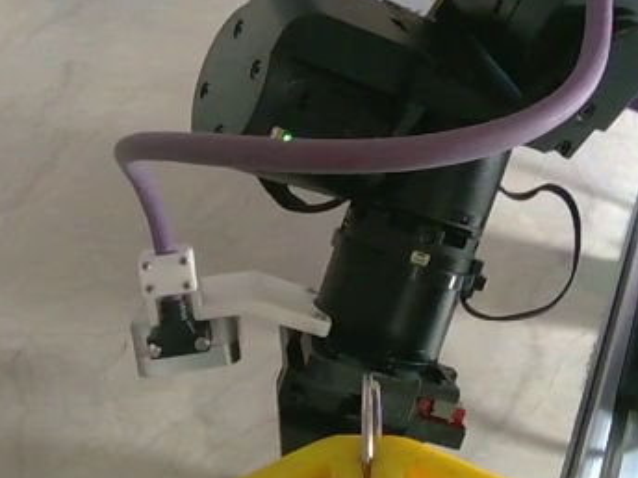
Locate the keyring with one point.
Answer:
(366, 421)

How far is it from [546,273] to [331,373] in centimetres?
26.3

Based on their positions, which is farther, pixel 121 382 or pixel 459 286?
pixel 121 382

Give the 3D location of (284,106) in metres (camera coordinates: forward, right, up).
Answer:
(0.229, -0.011, 0.042)

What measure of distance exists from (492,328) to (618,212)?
0.568 ft

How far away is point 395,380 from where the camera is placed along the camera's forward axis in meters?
0.264

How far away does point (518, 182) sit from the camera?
0.554 m

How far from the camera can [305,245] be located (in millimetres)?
480

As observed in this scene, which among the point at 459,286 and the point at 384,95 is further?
the point at 459,286

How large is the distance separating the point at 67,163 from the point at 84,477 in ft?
0.782

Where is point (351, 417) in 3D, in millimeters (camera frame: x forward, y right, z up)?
(287, 13, -69)

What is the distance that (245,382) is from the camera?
1.308 feet

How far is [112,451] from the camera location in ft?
1.190

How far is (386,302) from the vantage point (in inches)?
10.82

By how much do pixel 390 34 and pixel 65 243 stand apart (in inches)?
11.71

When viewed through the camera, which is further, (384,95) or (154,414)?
(154,414)

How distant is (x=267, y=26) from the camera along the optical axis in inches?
8.96

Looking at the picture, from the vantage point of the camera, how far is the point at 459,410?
0.273m
